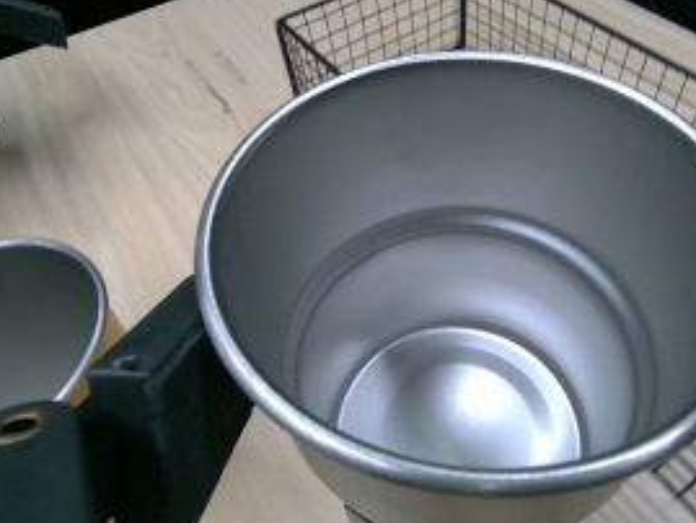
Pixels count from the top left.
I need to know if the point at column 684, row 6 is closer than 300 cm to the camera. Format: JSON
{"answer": true}
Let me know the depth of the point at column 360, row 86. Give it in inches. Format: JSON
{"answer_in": 3.4}
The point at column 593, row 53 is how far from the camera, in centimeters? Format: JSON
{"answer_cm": 41.0}
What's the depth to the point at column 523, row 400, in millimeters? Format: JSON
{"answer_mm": 107}
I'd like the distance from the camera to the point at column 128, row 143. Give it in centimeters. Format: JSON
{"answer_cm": 41.7}
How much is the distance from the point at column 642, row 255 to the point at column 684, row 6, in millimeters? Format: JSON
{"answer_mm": 1717}
